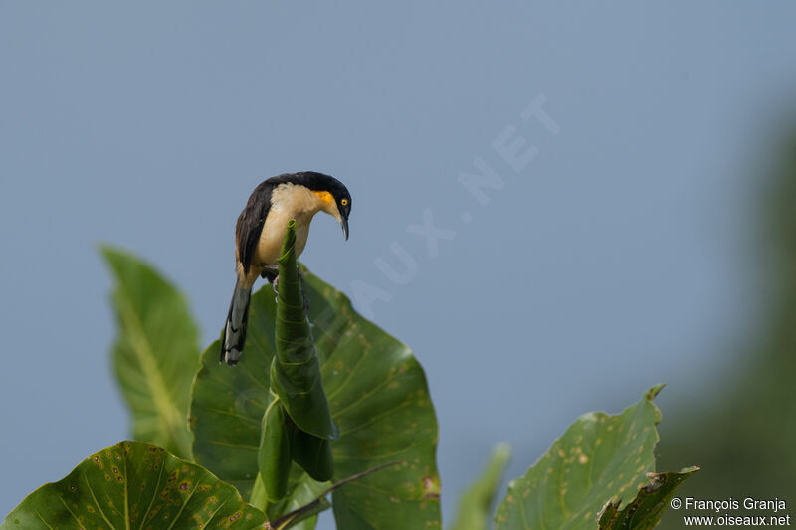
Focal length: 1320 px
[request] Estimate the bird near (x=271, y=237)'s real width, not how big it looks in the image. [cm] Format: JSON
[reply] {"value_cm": 5.8}
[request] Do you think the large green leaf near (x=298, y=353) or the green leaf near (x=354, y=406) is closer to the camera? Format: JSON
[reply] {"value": "large green leaf"}
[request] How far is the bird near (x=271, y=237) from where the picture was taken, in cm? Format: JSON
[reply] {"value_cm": 106.1}
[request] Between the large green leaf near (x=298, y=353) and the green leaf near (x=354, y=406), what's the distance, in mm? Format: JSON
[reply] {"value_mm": 256}
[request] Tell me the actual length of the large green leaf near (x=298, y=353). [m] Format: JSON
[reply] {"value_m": 0.200}
